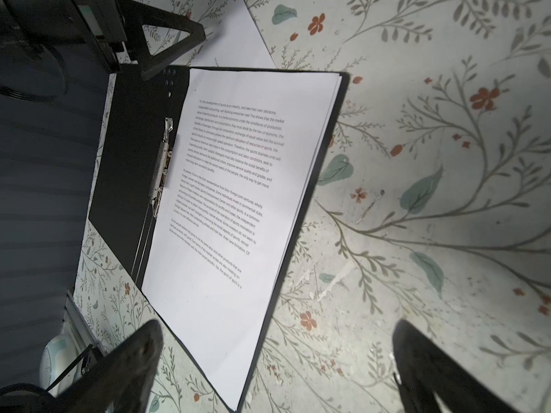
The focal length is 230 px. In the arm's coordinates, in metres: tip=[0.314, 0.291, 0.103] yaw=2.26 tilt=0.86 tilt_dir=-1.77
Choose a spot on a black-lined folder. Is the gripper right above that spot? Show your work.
Black-lined folder: pixel (218, 138)
Going straight down, the gripper lands at: (350, 292)
Error right in the picture ≈ -0.143 m
Error up in the picture ≈ 0.145 m
Picture right, in the arm's axes = (cos(yaw), sin(yaw)) = (cos(2.26), sin(2.26)) = (-0.636, 0.772)
Picture up, in the arm's axes = (-sin(yaw), cos(yaw)) = (-0.772, -0.636)
Move = error right * picture right + error up * picture up = -0.143 * (-0.636, 0.772) + 0.145 * (-0.772, -0.636) = (-0.021, -0.203) m
New position = tip + move = (0.314, 0.291) + (-0.021, -0.203) = (0.293, 0.088) m
Distance to move = sqrt((-0.021)^2 + (-0.203)^2) = 0.204 m
Lined up (within 0.02 m)? 0.204 >= 0.02, so no
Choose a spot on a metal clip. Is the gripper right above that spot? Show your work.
Metal clip: pixel (165, 154)
Going straight down, the gripper lands at: (350, 292)
Error right in the picture ≈ -0.226 m
Error up in the picture ≈ 0.141 m
Picture right, in the arm's axes = (cos(yaw), sin(yaw)) = (cos(2.26), sin(2.26)) = (-0.636, 0.772)
Picture up, in the arm's axes = (-sin(yaw), cos(yaw)) = (-0.772, -0.636)
Move = error right * picture right + error up * picture up = -0.226 * (-0.636, 0.772) + 0.141 * (-0.772, -0.636) = (0.035, -0.264) m
New position = tip + move = (0.314, 0.291) + (0.035, -0.264) = (0.349, 0.027) m
Distance to move = sqrt(0.035^2 + (-0.264)^2) = 0.266 m
Lined up (within 0.02 m)? 0.266 >= 0.02, so no
